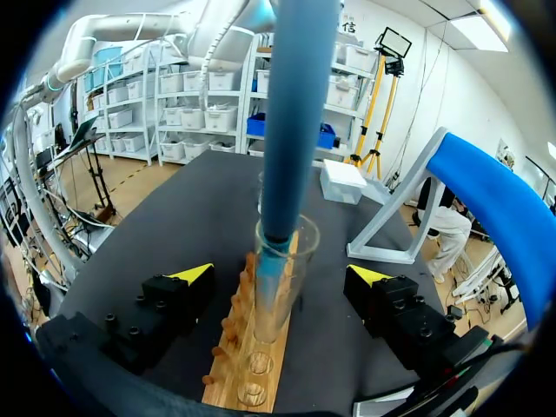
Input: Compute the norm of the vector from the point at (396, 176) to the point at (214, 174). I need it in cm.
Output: 241
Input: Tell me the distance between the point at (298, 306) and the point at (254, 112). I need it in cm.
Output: 217
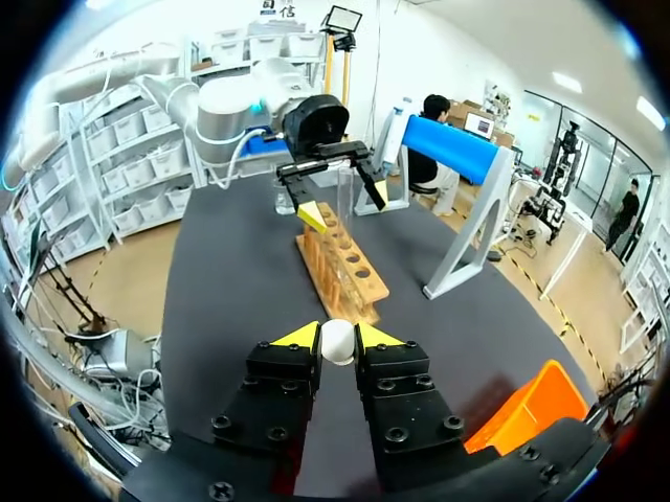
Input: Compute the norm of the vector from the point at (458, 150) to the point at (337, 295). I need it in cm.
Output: 30
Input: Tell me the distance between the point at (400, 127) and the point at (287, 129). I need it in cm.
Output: 23
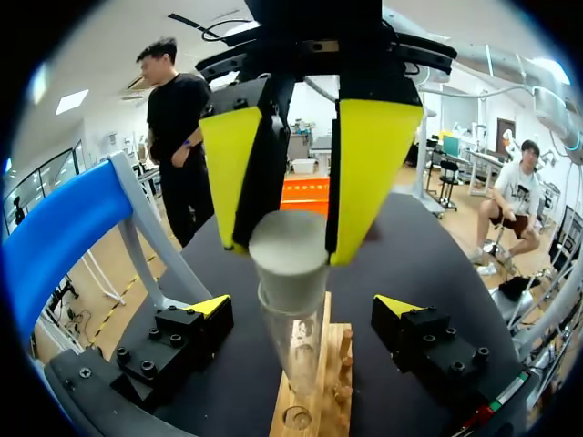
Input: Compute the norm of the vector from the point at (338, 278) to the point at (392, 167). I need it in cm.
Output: 29
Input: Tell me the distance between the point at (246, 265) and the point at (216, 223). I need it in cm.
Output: 23
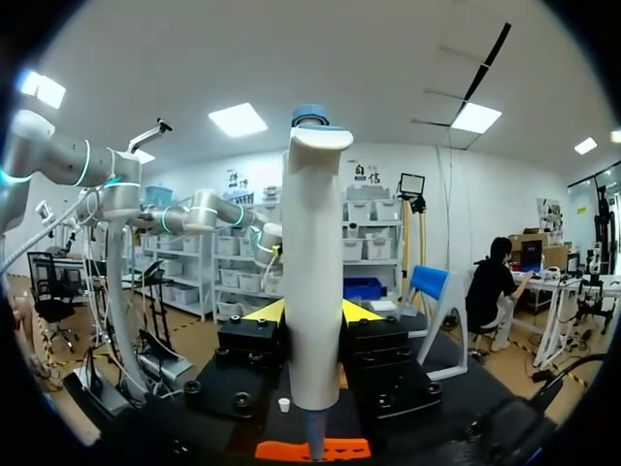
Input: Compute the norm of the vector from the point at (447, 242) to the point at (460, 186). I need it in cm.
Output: 90
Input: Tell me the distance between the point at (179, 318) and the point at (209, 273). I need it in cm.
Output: 87
